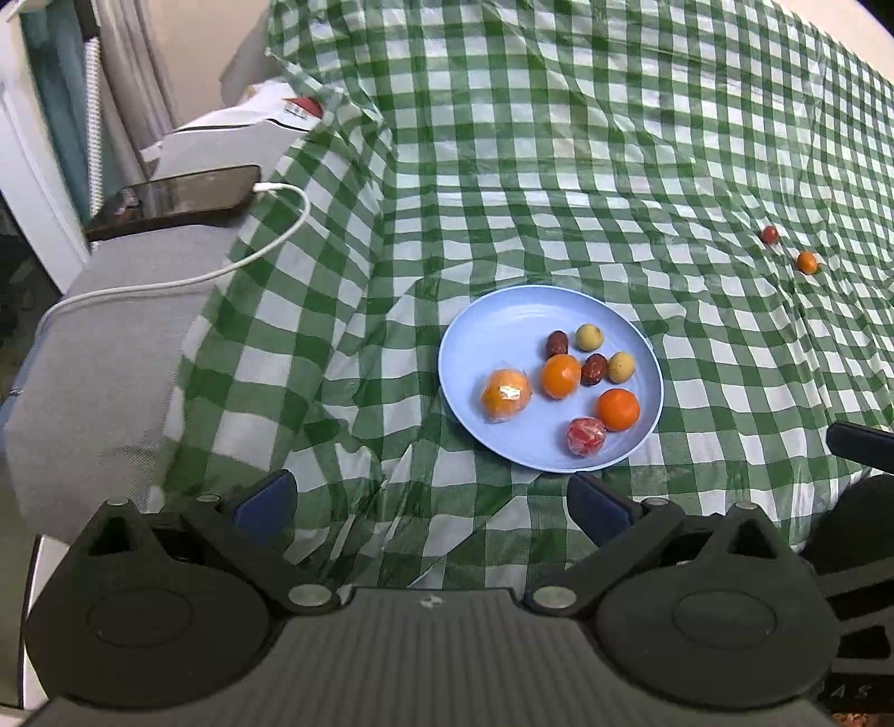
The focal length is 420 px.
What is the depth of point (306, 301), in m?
0.318
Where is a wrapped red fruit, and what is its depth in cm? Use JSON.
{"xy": [585, 437], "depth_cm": 29.8}
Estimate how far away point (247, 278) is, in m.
0.280
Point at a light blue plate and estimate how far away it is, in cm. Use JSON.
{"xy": [475, 341], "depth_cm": 37.8}
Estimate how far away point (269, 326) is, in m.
0.279
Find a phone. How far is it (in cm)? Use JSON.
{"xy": [179, 196], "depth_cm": 27.7}
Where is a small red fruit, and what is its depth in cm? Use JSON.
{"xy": [770, 234], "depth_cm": 48.0}
